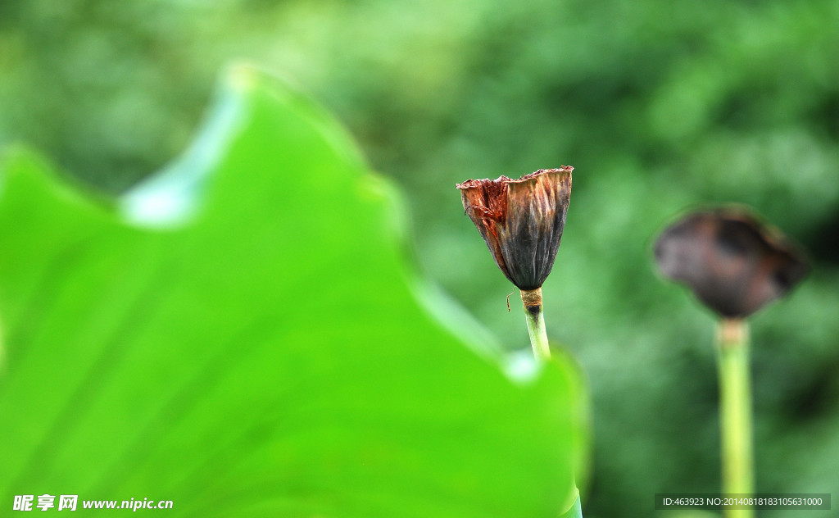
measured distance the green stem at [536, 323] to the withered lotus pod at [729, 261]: 295 millimetres.
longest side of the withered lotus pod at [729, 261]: 113 millimetres.
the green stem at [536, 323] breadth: 9 millimetres.
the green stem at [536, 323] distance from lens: 685 millimetres.
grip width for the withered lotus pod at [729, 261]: 80 millimetres.
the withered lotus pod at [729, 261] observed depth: 927 millimetres.
